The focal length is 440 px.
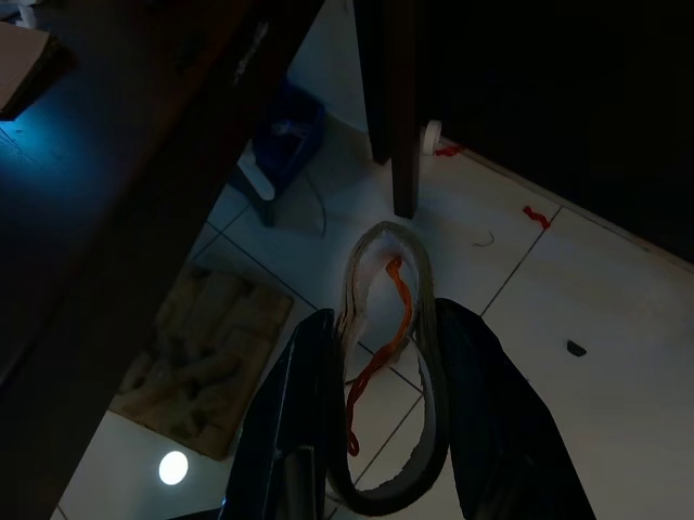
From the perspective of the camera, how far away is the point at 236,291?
943 mm

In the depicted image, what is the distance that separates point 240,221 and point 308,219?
166 mm

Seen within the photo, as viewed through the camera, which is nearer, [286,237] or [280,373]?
[280,373]

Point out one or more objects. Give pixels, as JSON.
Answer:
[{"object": "curled wrapper", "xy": [385, 358]}]

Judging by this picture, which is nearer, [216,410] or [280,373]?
[280,373]

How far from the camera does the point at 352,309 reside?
107mm

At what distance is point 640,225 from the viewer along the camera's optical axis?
2.671ft

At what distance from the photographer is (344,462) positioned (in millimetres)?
89

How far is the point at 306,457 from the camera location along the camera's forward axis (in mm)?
67

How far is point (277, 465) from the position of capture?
6.5 cm

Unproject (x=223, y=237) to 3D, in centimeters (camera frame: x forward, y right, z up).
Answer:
(104.3, -29.5, 4.6)

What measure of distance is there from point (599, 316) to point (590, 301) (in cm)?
3.3

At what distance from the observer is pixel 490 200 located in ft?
3.24

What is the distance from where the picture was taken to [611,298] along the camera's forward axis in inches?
34.35

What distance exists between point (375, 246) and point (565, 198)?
2.876ft

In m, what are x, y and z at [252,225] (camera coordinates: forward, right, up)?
(1.036, -0.226, 0.074)

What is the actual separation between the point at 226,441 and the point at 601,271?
2.677ft
